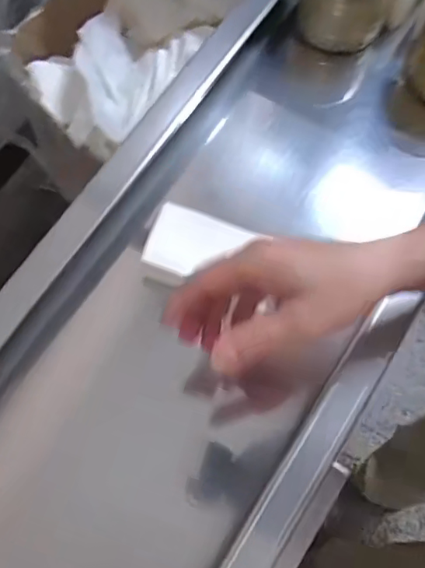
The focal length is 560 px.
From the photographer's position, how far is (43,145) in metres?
0.979

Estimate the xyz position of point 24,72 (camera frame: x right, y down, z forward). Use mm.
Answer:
(-279, -313, 821)

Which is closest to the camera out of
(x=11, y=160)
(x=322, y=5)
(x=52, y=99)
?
(x=322, y=5)

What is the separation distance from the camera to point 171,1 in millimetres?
836

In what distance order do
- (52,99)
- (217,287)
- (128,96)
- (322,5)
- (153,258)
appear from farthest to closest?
(52,99)
(128,96)
(322,5)
(153,258)
(217,287)

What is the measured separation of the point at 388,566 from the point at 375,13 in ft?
2.296

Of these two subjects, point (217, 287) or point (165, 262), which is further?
point (165, 262)

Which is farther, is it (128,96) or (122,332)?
(128,96)

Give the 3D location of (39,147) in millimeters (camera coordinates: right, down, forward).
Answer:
(-308, -242, 983)

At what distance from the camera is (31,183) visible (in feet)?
4.697

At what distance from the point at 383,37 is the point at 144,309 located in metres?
0.387

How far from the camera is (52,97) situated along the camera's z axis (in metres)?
0.867

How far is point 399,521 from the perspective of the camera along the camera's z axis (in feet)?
4.010

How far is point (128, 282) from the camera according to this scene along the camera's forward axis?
621mm

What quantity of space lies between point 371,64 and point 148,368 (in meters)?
0.422

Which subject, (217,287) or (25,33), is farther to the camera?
(25,33)

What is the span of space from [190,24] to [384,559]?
0.814m

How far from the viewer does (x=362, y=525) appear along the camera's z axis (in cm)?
119.0

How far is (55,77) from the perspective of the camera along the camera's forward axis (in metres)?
0.863

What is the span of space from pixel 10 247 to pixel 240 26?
1.073 m

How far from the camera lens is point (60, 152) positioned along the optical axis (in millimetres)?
869

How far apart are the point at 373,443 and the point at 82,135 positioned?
990 millimetres

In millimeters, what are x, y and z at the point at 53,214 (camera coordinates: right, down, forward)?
(-425, -186, 1480)
